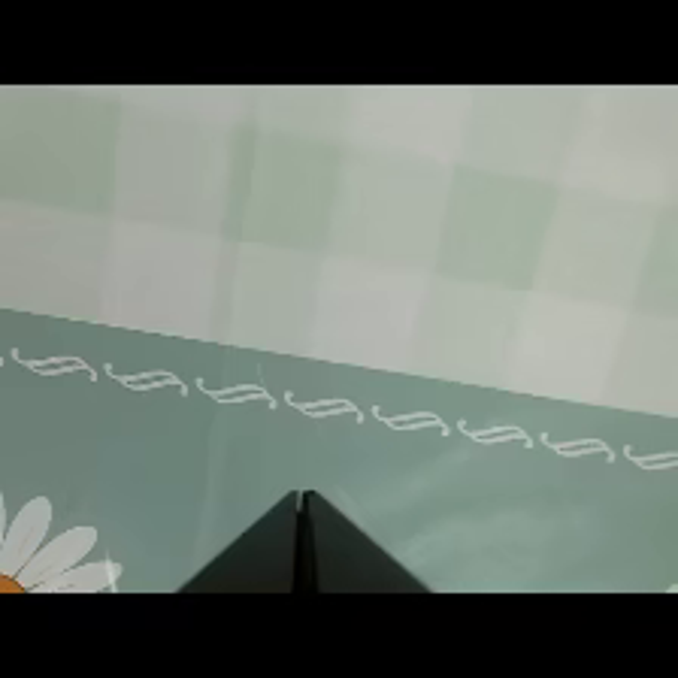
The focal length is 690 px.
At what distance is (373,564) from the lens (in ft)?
0.471

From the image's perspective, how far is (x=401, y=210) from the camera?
0.866 feet

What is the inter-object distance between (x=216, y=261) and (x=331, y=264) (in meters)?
0.044

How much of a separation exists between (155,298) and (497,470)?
0.530ft

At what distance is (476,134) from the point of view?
0.256 meters

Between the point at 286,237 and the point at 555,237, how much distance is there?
0.105 m

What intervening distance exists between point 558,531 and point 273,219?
7.30 inches

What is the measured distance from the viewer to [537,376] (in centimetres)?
28.7

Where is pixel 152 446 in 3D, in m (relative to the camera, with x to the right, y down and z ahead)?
(-0.059, 0.029, 0.290)

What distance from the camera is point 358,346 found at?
0.920ft

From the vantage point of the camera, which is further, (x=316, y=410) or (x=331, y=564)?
(x=316, y=410)

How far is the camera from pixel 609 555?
1.030 feet

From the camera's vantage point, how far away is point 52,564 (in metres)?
0.305

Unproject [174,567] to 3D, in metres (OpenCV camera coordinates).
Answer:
(-0.053, 0.084, 0.308)

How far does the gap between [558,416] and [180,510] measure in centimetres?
16.6

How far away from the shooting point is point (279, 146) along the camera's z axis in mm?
255

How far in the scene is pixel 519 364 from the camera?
285mm

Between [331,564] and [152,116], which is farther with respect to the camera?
[152,116]

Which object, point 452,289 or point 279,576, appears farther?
point 452,289

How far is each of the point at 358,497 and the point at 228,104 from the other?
16.7cm

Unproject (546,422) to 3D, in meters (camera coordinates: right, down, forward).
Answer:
(0.107, 0.019, 0.294)
